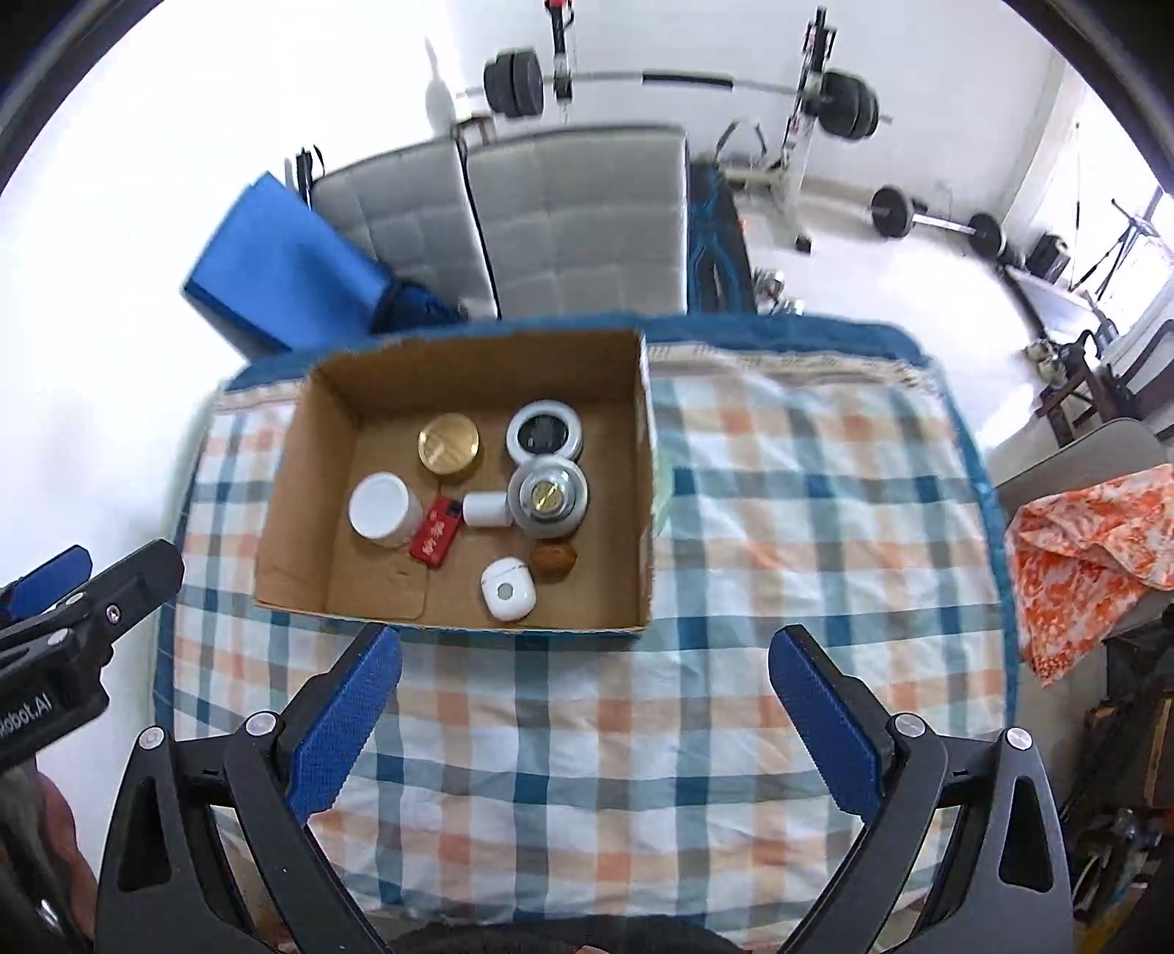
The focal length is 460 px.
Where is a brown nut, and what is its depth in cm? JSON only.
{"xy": [552, 559], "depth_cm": 39.0}
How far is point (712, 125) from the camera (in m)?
1.49
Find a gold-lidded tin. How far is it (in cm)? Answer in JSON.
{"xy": [447, 444], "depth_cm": 44.4}
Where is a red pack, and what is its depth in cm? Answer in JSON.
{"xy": [436, 541], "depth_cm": 42.8}
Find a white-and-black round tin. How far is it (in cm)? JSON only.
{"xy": [545, 438], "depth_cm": 43.6}
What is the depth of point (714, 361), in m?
0.48
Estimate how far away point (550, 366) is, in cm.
42.8
